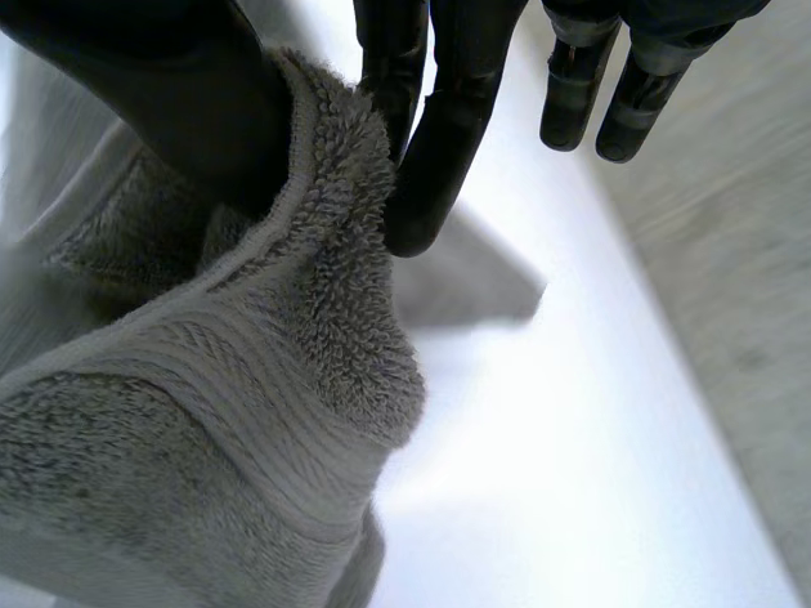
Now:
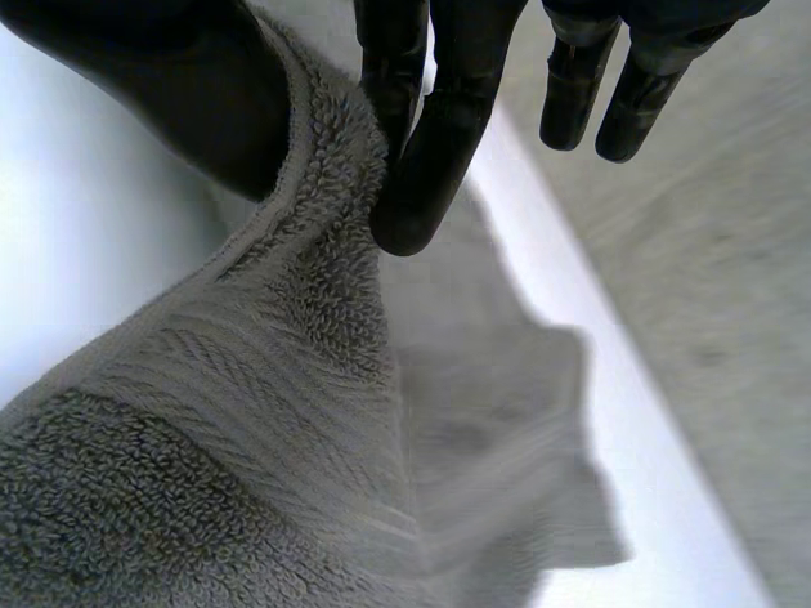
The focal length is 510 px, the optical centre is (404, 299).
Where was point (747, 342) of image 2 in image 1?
[791, 348]
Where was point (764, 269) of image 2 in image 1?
out of view
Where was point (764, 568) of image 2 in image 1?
[790, 560]
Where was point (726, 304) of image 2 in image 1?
[773, 309]
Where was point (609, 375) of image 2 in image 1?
[651, 377]
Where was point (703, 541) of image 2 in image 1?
[732, 535]
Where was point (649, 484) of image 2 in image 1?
[684, 484]
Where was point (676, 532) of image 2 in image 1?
[707, 528]
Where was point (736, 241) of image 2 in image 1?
[789, 247]
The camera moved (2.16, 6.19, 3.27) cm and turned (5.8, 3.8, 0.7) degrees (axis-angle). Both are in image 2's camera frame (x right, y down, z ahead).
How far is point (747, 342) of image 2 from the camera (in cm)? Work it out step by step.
Match in image 1: (791, 348)
Lens distortion: small
With the camera's turn undone = (791, 348) rotated by (-5.8, -3.8, -0.7) degrees = (746, 393)
Shift in y = 393 − 342 = 51 px
Pixels from centre = 393 − 299 = 94 px
Depth = (focal length × move down − pixels from centre × move ahead) / shift = (510 × 6.19 − 94 × 3.27) / 51 = (3156.9 − 307.38) / 51 = 2849.52 / 51 = 55.9 cm
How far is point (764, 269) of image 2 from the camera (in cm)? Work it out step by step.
Match in image 1: out of view, so can't triangulate
Estimated depth ≈ 55.3 cm
